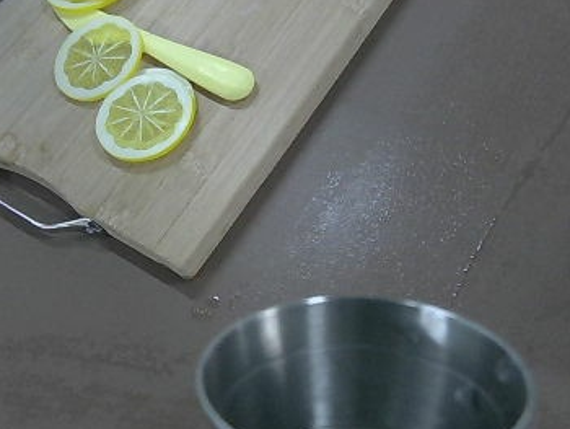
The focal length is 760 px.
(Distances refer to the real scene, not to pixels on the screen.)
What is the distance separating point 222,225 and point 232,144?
1.82 inches

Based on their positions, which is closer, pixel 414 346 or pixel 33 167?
pixel 414 346

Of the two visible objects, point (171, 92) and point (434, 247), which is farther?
point (171, 92)

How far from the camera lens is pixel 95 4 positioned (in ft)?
1.55

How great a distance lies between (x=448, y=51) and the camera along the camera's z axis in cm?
42.7

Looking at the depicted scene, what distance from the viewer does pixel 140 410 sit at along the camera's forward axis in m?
0.37

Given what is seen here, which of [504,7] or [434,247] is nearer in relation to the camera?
[434,247]

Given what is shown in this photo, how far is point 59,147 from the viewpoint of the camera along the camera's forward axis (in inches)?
17.21

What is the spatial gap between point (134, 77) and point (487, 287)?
9.16 inches

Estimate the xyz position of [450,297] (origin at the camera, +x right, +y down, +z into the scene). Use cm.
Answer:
(7.9, 4.0, 36.1)

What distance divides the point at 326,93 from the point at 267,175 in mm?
59

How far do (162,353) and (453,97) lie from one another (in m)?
0.21

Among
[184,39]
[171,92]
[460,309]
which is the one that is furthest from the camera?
[184,39]

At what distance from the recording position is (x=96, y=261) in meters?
0.42

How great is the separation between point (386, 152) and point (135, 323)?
16.0 cm

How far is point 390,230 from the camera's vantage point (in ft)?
1.26

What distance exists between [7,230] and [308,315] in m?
0.30

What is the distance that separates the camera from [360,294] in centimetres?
37.1

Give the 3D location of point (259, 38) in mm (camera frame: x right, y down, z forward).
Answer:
(-15, -103, 442)

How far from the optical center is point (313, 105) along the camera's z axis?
1.390ft

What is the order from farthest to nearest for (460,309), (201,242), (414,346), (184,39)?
1. (184,39)
2. (201,242)
3. (460,309)
4. (414,346)

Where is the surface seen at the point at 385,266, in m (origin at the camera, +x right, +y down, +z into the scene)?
(0.050, 0.026, 0.376)

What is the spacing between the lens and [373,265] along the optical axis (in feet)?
1.24
